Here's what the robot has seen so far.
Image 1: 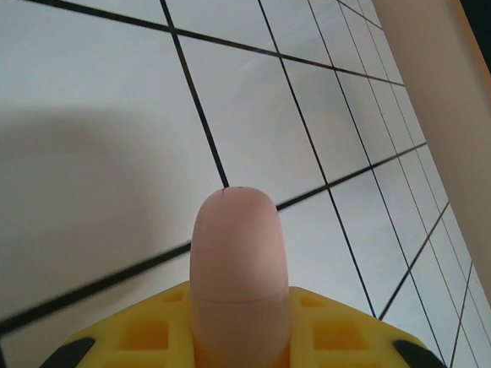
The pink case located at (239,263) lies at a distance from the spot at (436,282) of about 37.2cm.
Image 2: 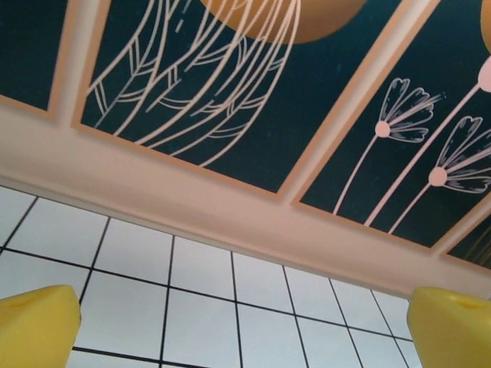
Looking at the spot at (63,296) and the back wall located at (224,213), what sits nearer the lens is the spot at (63,296).
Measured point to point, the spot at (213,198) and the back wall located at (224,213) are 3.4cm apart.
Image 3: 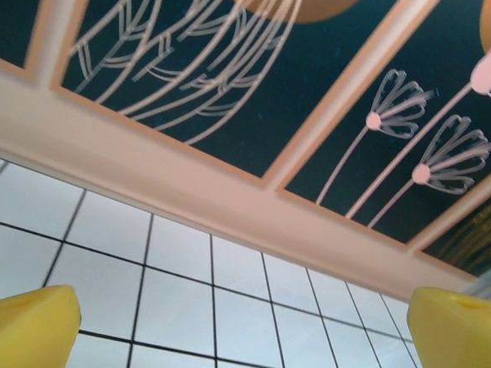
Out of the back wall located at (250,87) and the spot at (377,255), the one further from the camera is the spot at (377,255).
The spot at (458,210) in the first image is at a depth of 59.2cm.
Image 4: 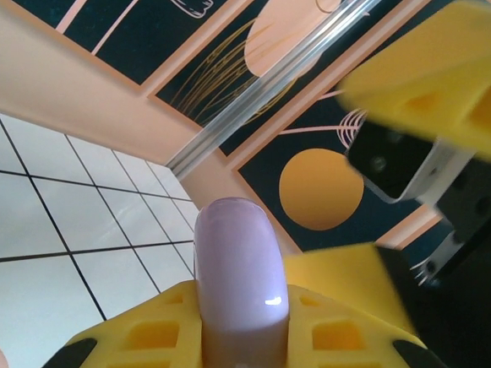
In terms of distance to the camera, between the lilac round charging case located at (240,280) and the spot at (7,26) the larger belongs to the spot at (7,26).
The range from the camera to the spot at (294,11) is 63.9cm.
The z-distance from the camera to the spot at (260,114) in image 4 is 78.4cm.
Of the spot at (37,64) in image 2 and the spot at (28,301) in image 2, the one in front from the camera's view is the spot at (28,301) in image 2.
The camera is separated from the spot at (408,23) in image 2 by 41.4cm.
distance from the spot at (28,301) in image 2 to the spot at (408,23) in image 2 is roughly 47.9cm
